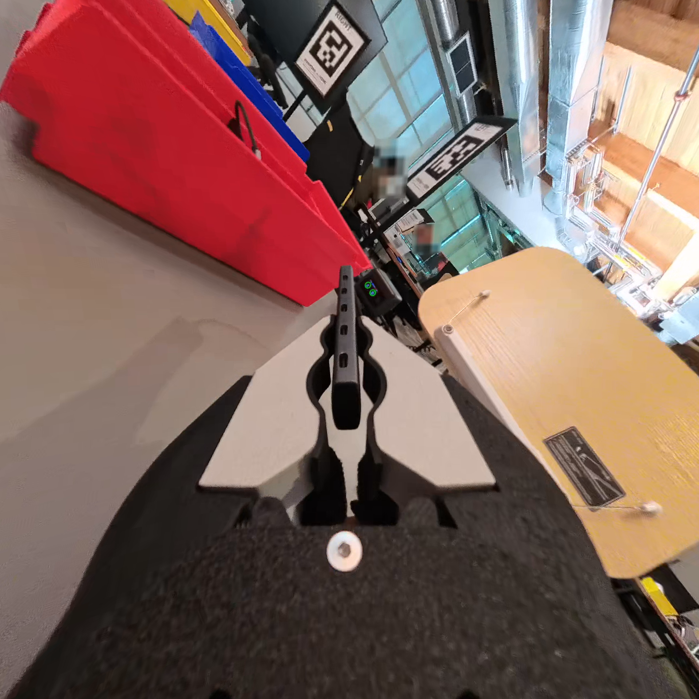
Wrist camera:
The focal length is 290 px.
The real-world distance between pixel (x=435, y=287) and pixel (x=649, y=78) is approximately 447.7 cm.
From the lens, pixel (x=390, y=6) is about 407.1 cm away.
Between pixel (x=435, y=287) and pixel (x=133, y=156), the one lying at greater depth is pixel (x=435, y=287).
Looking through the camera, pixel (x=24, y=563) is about 9.5 cm away.
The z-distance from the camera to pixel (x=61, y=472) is 11.5 cm.
